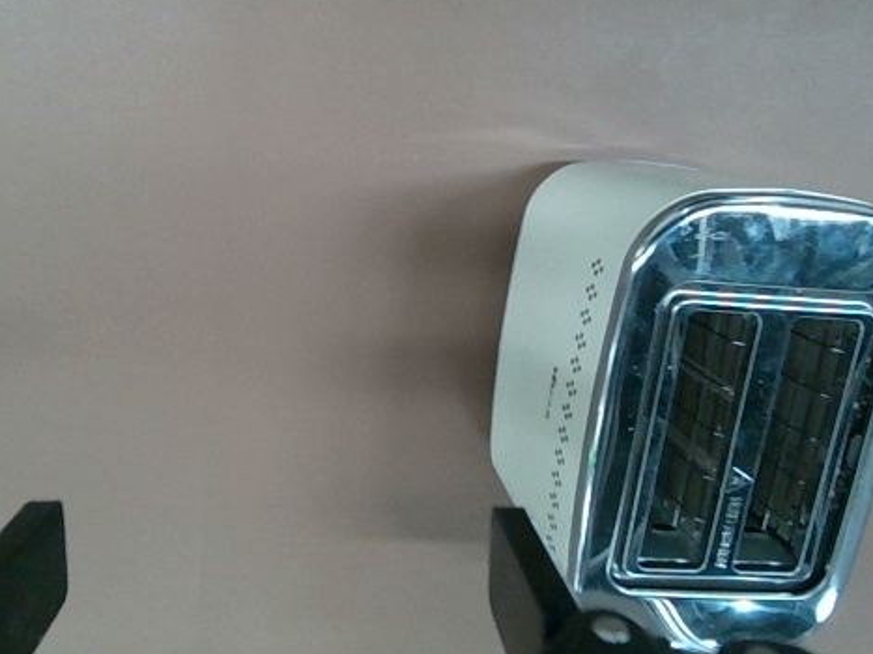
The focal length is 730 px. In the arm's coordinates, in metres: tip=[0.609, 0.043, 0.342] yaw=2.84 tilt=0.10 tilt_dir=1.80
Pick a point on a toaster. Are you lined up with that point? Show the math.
Toaster: pixel (707, 344)
Where the gripper would land: (286, 247)
Offset right in the picture ≈ 0.215 m
Offset up in the picture ≈ -0.028 m
Picture right, in the arm's axes = (cos(yaw), sin(yaw)) = (cos(2.84), sin(2.84)) = (-0.955, 0.297)
Picture up, in the arm's axes = (-sin(yaw), cos(yaw)) = (-0.297, -0.955)
Move = offset right × picture right + offset up × picture up = 0.215 × (-0.955, 0.297) + (-0.028) × (-0.297, -0.955) = (-0.197, 0.091) m
Goal = tip + move = (0.609, 0.043) + (-0.197, 0.091) = (0.412, 0.134) m
Length of the move = √((-0.197)² + 0.091²) = 0.217 m
Lined up (within 0.02 m)? 0.217 ≥ 0.02, so no
